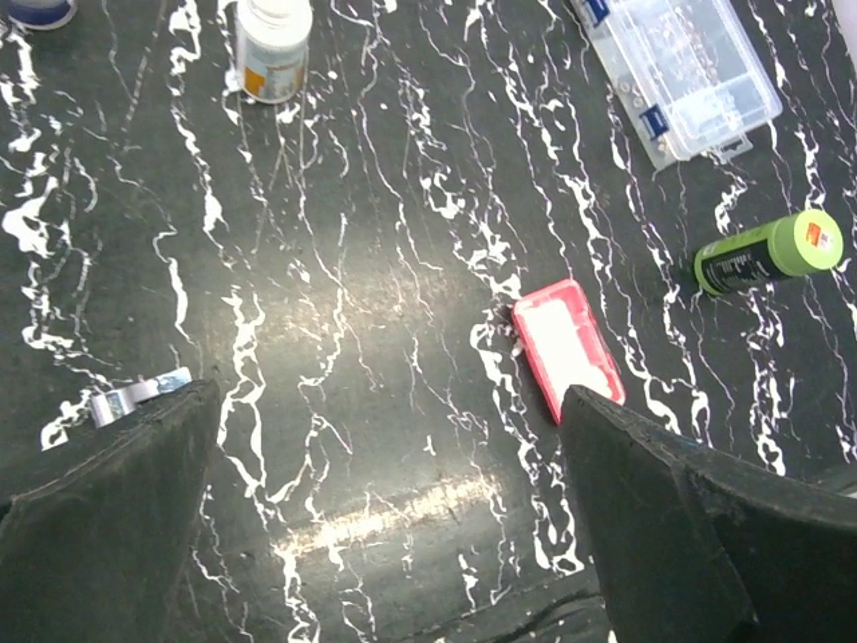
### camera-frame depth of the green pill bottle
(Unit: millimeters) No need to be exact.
445 mm

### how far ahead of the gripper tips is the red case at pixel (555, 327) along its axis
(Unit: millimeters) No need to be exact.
233 mm

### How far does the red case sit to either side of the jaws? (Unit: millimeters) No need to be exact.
137 mm to the right

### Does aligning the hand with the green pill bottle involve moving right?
yes

